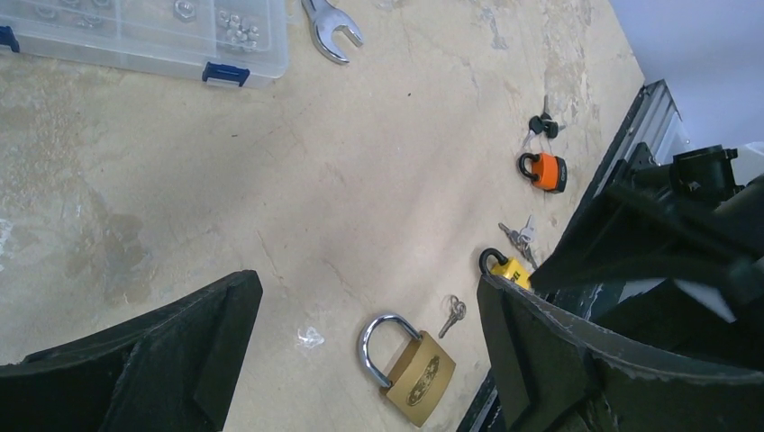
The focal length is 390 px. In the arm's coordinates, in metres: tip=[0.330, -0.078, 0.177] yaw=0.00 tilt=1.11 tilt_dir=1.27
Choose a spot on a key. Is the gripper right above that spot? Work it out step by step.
Key: at (457, 305)
Going straight down, the gripper lands at: (258, 286)
Gap right in the picture ≈ 0.202 m
Gap up in the picture ≈ -0.017 m
Picture right, in the arm's axes = (cos(yaw), sin(yaw)) = (cos(0.00), sin(0.00)) = (1.000, 0.000)
Picture up, in the arm's axes = (-sin(yaw), cos(yaw)) = (0.000, 1.000)
Move = gap right × picture right + gap up × picture up = 0.202 × (1.000, 0.000) + (-0.017) × (0.000, 1.000) = (0.202, -0.017) m
New position = tip + move = (0.330, -0.078) + (0.202, -0.017) = (0.532, -0.095) m
Distance to move = √(0.202² + (-0.017)²) = 0.203 m
Lined up (within 0.02 m)? 0.203 ≥ 0.02, so no
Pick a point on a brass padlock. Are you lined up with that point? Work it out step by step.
Brass padlock: at (414, 384)
Going straight down, the gripper lands at: (258, 286)
Gap right in the picture ≈ 0.136 m
Gap up in the picture ≈ -0.083 m
Picture right, in the arm's axes = (cos(yaw), sin(yaw)) = (cos(0.00), sin(0.00)) = (1.000, 0.000)
Picture up, in the arm's axes = (-sin(yaw), cos(yaw)) = (0.000, 1.000)
Move = gap right × picture right + gap up × picture up = 0.136 × (1.000, 0.000) + (-0.083) × (0.000, 1.000) = (0.136, -0.083) m
New position = tip + move = (0.330, -0.078) + (0.136, -0.083) = (0.466, -0.161) m
Distance to move = √(0.136² + (-0.083)²) = 0.159 m
Lined up (within 0.02 m)? 0.159 ≥ 0.02, so no
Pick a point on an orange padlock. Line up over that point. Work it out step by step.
Orange padlock: at (548, 175)
Going straight down, the gripper lands at: (258, 286)
Gap right in the picture ≈ 0.341 m
Gap up in the picture ≈ 0.141 m
Picture right, in the arm's axes = (cos(yaw), sin(yaw)) = (cos(0.00), sin(0.00)) = (1.000, 0.000)
Picture up, in the arm's axes = (-sin(yaw), cos(yaw)) = (0.000, 1.000)
Move = gap right × picture right + gap up × picture up = 0.341 × (1.000, 0.000) + 0.141 × (0.000, 1.000) = (0.341, 0.141) m
New position = tip + move = (0.330, -0.078) + (0.341, 0.141) = (0.671, 0.063) m
Distance to move = √(0.341² + 0.141²) = 0.369 m
Already lined up (within 0.02 m)? 0.369 ≥ 0.02, so no
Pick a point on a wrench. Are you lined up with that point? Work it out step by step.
Wrench: at (330, 20)
Going straight down, the gripper lands at: (258, 286)
Gap right in the picture ≈ 0.043 m
Gap up in the picture ≈ 0.233 m
Picture right, in the arm's axes = (cos(yaw), sin(yaw)) = (cos(0.00), sin(0.00)) = (1.000, 0.000)
Picture up, in the arm's axes = (-sin(yaw), cos(yaw)) = (0.000, 1.000)
Move = gap right × picture right + gap up × picture up = 0.043 × (1.000, 0.000) + 0.233 × (0.000, 1.000) = (0.043, 0.233) m
New position = tip + move = (0.330, -0.078) + (0.043, 0.233) = (0.373, 0.155) m
Distance to move = √(0.043² + 0.233²) = 0.237 m
Lined up (within 0.02 m)? 0.237 ≥ 0.02, so no
